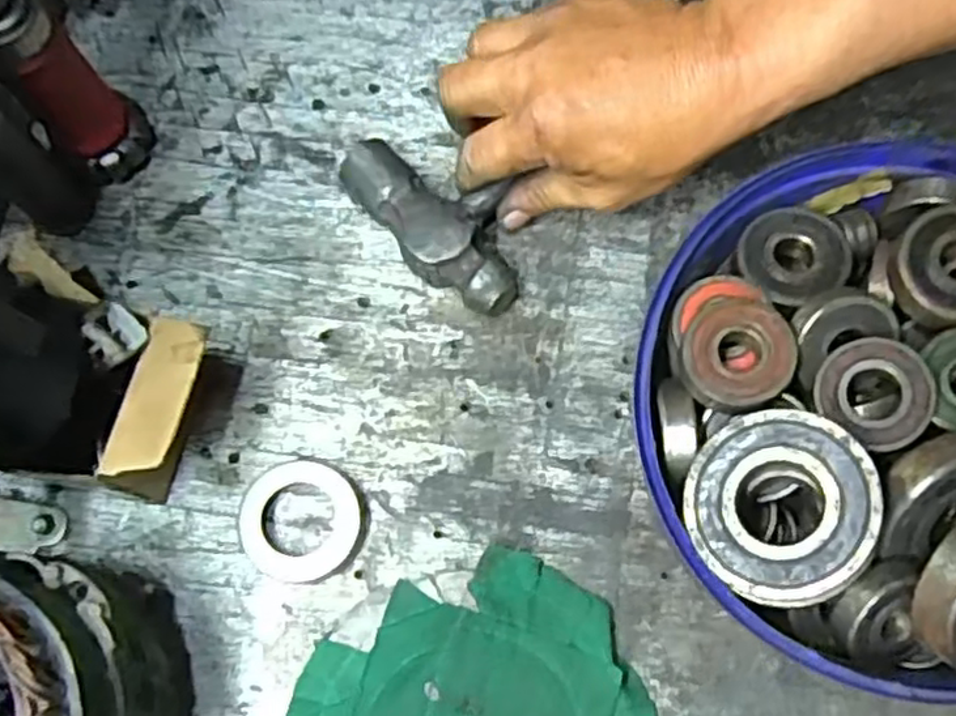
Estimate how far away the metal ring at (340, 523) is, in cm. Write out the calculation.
Edges: (237, 522), (368, 521)
True size ≈ 6.4 cm
Apparent size = √((368 - 237)² + (522 - 521)²) = 131 px
Focal length ≈ 840 px
Distance = focal length × true size / apparent size = 840 × 6.4 / 131 = 41.0 cm
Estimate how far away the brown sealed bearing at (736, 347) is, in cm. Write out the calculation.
Edges: (676, 354), (797, 354)
True size ≈ 4.9 cm
Apparent size = 797 - 676 = 121 px
Distance = focal length × true size / apparent size = 840 × 4.9 / 121 = 34.0 cm
